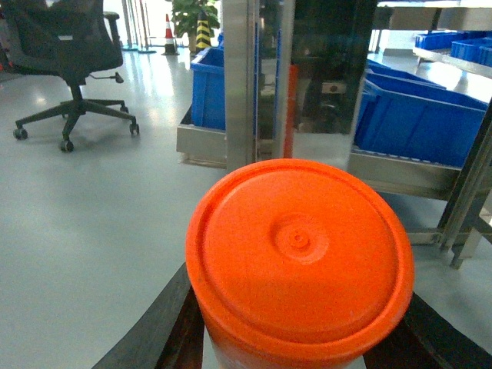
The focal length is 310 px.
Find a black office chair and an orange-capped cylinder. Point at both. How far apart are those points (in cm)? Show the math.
Black office chair: pixel (65, 54), depth ≈ 141.0 cm
Orange-capped cylinder: pixel (300, 257), depth ≈ 6.5 cm
Gap in the image plane ≈ 107.3 cm
Depth gap = 141.0 - 6.5 = 134.5 cm
Total distance = √(gap in the image plane² + depth gap²) = √(107.3² + 134.5²) = 172.1 cm
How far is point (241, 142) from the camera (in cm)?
74.3
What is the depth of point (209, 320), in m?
0.063
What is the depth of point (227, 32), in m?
0.609
